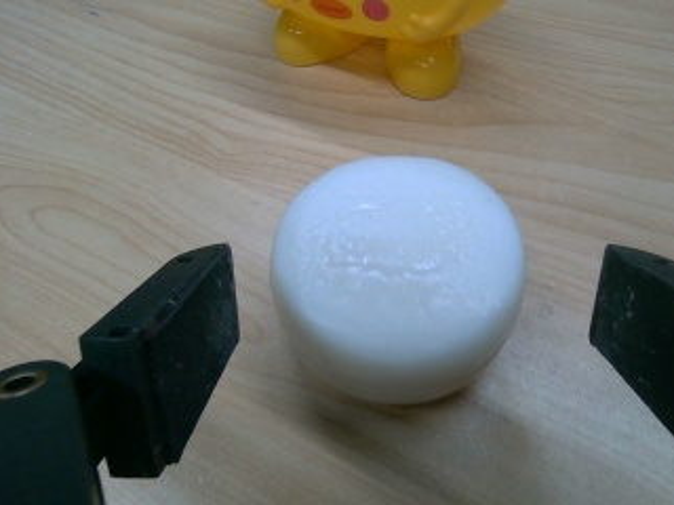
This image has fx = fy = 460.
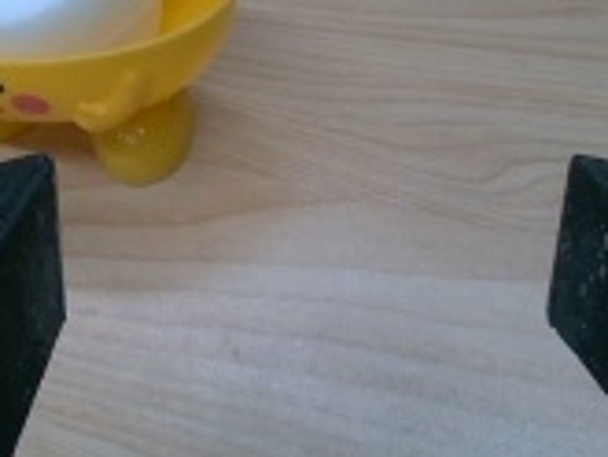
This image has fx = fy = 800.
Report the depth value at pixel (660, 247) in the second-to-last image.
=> I'd estimate 14.3 centimetres.
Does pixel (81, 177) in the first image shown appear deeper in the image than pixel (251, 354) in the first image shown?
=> Yes.
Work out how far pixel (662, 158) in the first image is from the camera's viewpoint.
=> Looks like 16.3 centimetres.
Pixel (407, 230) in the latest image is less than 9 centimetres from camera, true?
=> No.
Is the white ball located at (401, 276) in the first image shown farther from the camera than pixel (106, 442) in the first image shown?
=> Yes.
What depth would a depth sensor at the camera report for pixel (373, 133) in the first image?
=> 18.3 centimetres or so.
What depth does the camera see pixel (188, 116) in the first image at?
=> I'd estimate 19.8 centimetres.
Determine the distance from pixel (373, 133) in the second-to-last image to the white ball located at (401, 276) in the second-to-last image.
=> Around 9.4 centimetres, point to point.
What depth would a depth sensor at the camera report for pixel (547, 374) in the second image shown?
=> Approximately 19.3 centimetres.
